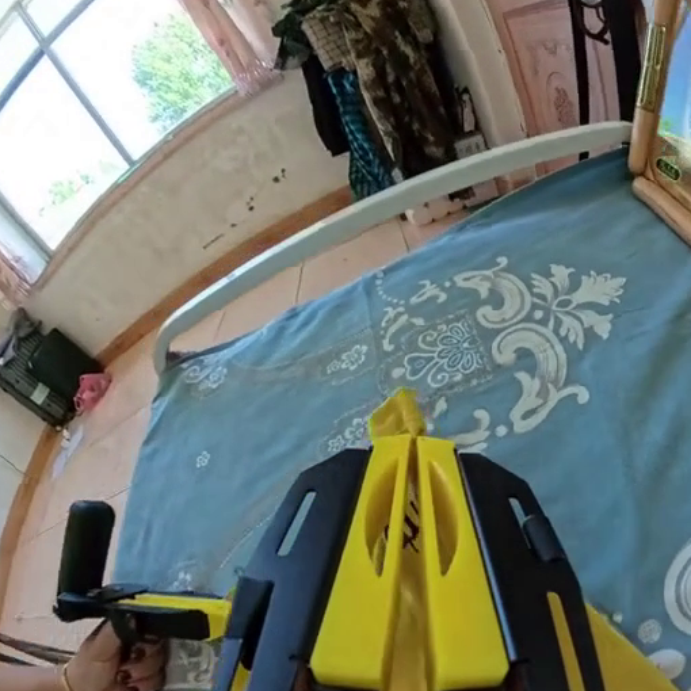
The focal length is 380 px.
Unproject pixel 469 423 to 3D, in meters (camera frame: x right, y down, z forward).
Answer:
(0.110, 0.067, 0.322)

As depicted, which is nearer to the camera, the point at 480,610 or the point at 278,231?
the point at 480,610

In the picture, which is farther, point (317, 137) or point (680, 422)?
point (317, 137)

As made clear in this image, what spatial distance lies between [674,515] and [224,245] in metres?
3.097

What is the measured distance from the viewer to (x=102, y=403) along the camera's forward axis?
9.657 feet

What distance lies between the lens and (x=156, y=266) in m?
2.997

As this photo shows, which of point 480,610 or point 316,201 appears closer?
point 480,610

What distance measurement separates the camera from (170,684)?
0.273 meters

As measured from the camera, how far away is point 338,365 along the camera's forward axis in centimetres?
47.6

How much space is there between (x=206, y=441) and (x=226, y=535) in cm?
16.7

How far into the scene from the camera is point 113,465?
2155 mm

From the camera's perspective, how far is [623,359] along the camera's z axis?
0.282 m

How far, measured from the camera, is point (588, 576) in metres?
0.183

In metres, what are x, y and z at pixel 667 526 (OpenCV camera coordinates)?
(0.217, 0.109, 0.175)

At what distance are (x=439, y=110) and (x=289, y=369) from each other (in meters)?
1.538

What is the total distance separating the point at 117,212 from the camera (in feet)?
8.840

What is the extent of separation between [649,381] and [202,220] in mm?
3006

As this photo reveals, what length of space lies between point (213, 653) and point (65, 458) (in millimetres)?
3449

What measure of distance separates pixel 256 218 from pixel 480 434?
9.085ft

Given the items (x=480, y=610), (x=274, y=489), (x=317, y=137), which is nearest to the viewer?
(x=480, y=610)

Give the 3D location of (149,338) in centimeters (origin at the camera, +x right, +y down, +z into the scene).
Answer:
(-169.3, -13.9, 316.2)

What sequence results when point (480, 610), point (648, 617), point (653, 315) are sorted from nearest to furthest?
point (480, 610)
point (648, 617)
point (653, 315)

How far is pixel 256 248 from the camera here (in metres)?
2.886
